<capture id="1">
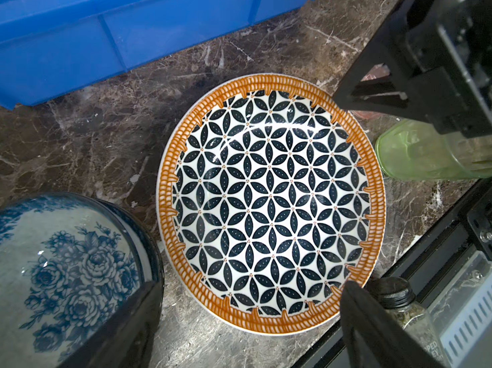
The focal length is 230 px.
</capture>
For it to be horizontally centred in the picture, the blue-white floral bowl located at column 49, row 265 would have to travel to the right.
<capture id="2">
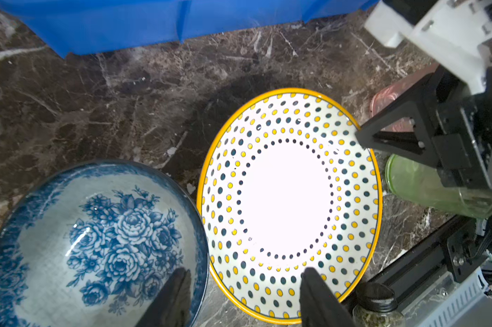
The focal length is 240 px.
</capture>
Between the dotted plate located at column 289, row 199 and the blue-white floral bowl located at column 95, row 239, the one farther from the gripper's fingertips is the dotted plate.
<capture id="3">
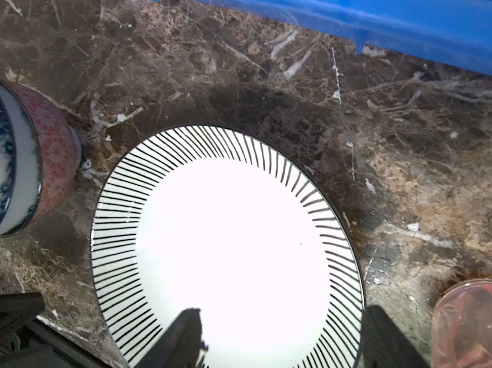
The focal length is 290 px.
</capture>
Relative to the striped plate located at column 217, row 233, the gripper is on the right.
